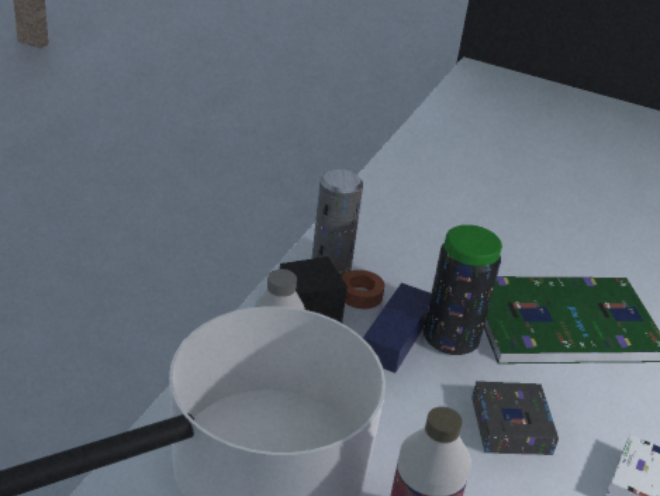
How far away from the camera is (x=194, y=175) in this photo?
2.498 m

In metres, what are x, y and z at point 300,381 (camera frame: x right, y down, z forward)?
(-0.032, 0.143, 0.973)

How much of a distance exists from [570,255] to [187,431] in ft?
2.246

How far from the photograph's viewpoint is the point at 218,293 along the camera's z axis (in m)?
2.085

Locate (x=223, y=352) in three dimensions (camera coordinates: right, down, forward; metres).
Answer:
(-0.109, 0.107, 0.930)

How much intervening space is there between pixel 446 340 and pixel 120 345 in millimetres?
1039

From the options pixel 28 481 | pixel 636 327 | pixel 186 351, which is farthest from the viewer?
pixel 636 327

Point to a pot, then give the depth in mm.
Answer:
[252,403], 964 mm

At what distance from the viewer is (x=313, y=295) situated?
1.041 meters

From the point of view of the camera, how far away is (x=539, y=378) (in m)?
1.047

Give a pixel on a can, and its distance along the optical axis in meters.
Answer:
[338,217], 1.111 meters

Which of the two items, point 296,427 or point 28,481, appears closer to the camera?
point 28,481

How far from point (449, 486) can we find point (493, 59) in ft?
3.934

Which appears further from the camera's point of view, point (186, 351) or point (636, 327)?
point (636, 327)

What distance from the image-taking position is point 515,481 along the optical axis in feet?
2.998

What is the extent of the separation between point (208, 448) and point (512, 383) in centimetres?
37.4

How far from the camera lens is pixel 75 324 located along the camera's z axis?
6.398 feet

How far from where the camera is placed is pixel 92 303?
2012 mm

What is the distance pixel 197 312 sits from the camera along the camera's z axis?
202.4 cm
